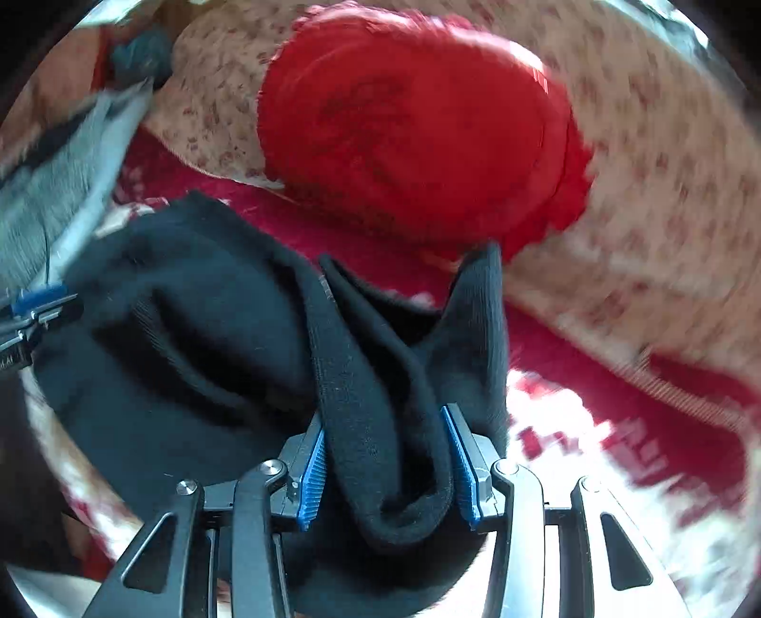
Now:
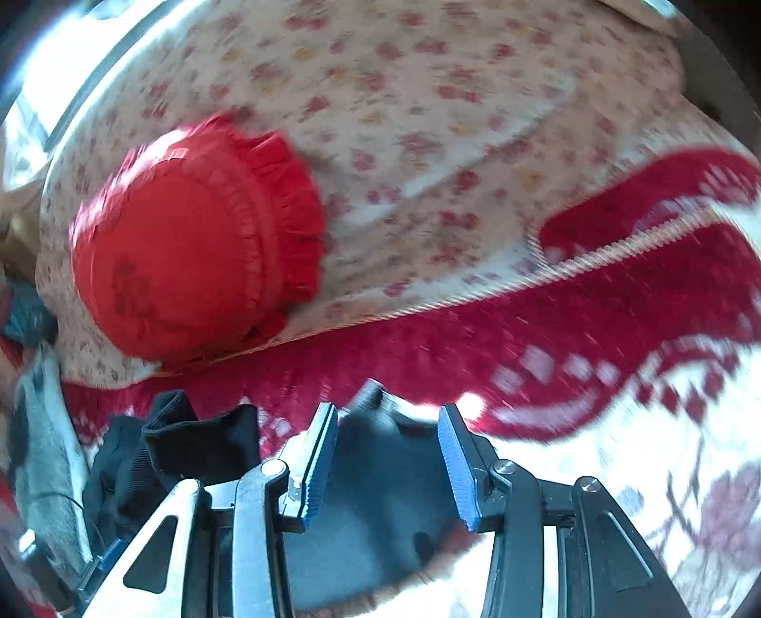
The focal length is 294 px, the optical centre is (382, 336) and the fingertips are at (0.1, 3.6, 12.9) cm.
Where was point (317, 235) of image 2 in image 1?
[555, 230]
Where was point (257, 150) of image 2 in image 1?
[577, 143]
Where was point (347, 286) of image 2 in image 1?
[523, 276]
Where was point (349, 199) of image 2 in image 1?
[579, 225]
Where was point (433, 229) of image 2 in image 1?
[601, 295]
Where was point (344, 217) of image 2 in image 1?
[566, 232]
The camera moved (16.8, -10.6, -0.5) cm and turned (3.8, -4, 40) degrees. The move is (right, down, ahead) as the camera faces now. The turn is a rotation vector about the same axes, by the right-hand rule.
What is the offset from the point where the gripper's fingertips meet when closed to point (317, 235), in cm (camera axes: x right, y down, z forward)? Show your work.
Same point in image 1: (555, 230)
Lens distortion: too large to triangulate
Estimated depth ≈ 29.1 cm
Right of the camera ≈ -6.8 cm
Down from the camera ≈ -10.7 cm
Offset = (right, down, depth) − fingertips = (-6.8, -10.7, 29.1) − (0.1, 3.6, 12.9) = (-6.9, -14.3, 16.2) cm
Would closing now pinch that exact spot? no
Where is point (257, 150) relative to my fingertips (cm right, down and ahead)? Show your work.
Same point in image 1: (577, 143)
Lens distortion: too large to triangulate
Estimated depth ≈ 22.5 cm
Right of the camera ≈ -12.2 cm
Down from the camera ≈ -18.2 cm
Offset = (right, down, depth) − fingertips = (-12.2, -18.2, 22.5) − (0.1, 3.6, 12.9) = (-12.3, -21.8, 9.6) cm
Would closing now pinch that exact spot? no
